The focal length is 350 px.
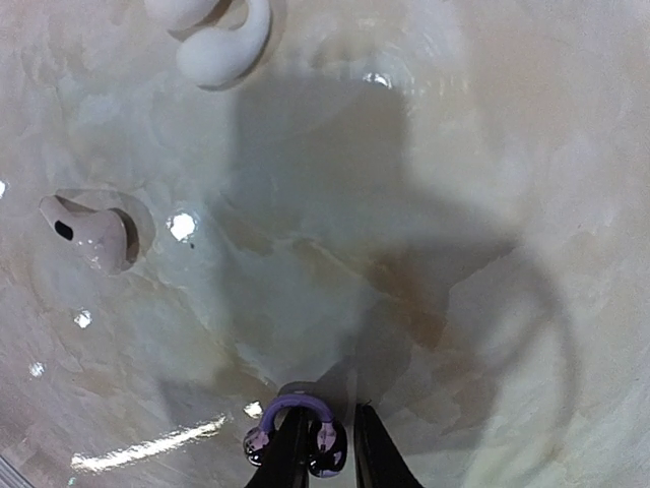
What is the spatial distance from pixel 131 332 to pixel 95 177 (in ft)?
0.151

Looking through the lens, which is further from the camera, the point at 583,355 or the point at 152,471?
the point at 152,471

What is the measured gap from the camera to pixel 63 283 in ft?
0.282

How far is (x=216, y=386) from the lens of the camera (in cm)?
9.4

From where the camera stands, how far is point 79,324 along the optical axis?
91 millimetres

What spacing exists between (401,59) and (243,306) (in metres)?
0.067

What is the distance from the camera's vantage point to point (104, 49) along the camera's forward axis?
63 millimetres

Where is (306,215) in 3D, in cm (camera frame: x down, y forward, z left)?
(-0.6, 7.4, 0.4)

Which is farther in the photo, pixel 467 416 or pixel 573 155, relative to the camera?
pixel 467 416

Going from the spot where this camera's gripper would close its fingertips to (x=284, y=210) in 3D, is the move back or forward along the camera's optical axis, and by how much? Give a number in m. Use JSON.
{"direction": "back", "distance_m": 0.019}

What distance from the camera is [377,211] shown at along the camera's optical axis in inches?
2.89

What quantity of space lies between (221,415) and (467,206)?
0.094 m

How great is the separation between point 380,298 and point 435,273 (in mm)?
14

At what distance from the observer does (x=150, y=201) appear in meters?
0.075

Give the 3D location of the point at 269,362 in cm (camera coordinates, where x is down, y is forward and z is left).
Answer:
(3.2, 8.9, 1.5)

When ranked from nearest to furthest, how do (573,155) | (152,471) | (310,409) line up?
(573,155), (310,409), (152,471)

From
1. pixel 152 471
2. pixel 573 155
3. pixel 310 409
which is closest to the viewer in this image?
pixel 573 155

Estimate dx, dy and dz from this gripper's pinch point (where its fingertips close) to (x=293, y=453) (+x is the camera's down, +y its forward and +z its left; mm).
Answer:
(-5, -26, 9)

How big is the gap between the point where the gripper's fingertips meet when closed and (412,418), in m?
0.025

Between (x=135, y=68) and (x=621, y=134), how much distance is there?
0.119 m

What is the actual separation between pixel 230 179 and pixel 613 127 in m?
0.094

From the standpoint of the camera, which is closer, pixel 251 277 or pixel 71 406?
pixel 251 277

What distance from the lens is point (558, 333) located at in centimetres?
8.1

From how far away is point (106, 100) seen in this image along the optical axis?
2.65 inches

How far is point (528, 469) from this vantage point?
0.104 metres

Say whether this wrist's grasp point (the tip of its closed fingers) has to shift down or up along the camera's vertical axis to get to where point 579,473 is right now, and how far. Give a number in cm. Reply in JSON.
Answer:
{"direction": "down", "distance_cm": 5.7}

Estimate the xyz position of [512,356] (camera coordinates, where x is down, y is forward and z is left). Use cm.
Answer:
(3.2, 8.4, -5.2)
